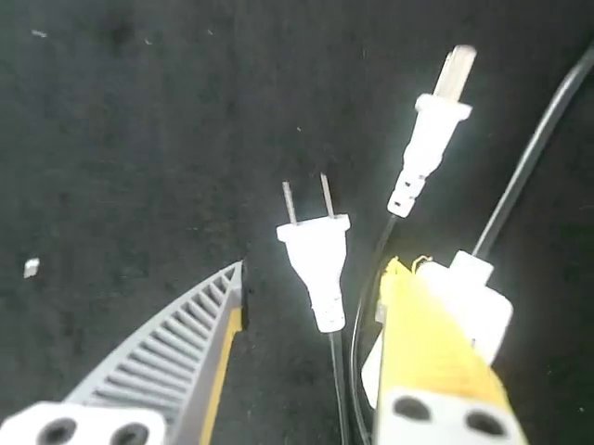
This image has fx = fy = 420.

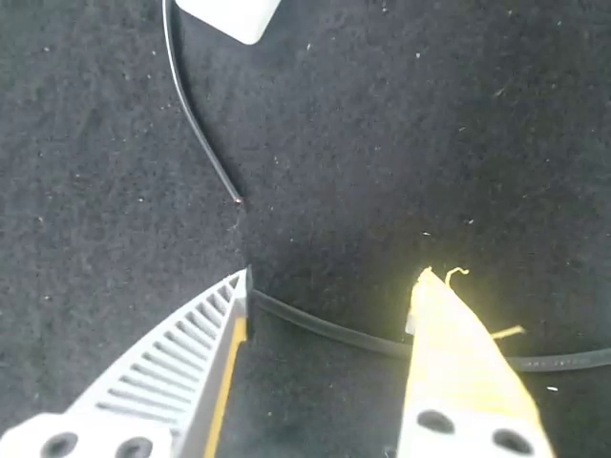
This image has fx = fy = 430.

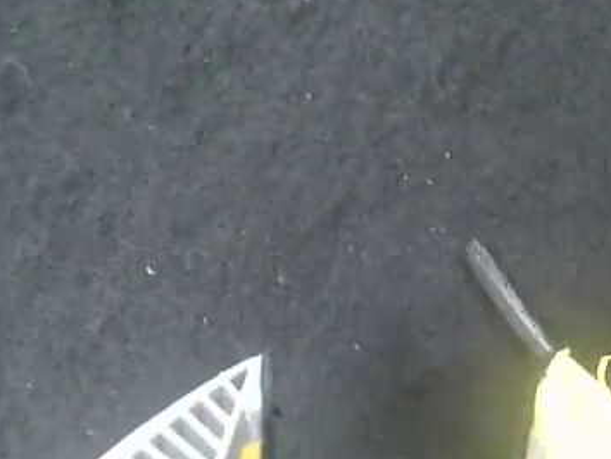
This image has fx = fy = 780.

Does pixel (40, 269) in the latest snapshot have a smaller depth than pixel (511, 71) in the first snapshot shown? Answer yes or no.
no
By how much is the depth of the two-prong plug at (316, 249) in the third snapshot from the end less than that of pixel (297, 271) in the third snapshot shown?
4.0 centimetres
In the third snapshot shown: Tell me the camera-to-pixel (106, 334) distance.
16.6 centimetres
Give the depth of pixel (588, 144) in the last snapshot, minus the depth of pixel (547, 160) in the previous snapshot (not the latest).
3.1 centimetres
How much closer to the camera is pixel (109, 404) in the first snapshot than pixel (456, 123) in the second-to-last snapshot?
6.3 centimetres
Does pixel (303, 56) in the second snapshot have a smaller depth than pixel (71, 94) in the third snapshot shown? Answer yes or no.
yes
